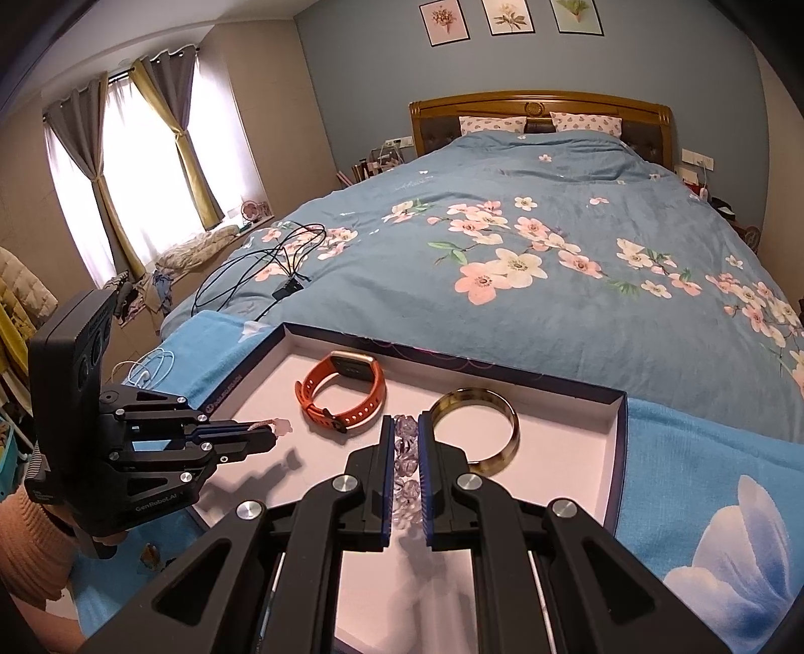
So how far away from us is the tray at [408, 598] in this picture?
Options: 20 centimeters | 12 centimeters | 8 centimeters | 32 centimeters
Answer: 12 centimeters
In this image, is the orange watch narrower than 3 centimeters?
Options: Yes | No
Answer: No
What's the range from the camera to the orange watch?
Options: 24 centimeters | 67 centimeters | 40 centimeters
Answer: 24 centimeters
